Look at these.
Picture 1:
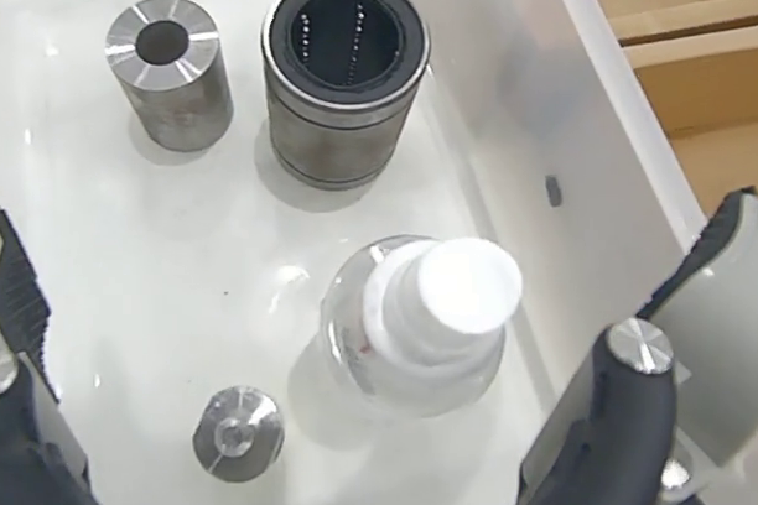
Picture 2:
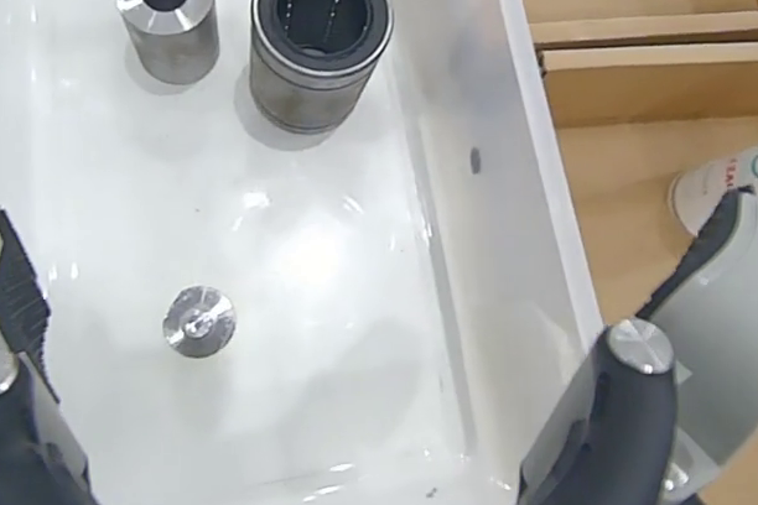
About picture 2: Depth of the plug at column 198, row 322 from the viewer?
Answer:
about 20.1 cm
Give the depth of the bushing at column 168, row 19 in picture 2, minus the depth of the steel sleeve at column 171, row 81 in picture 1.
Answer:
3.1 cm
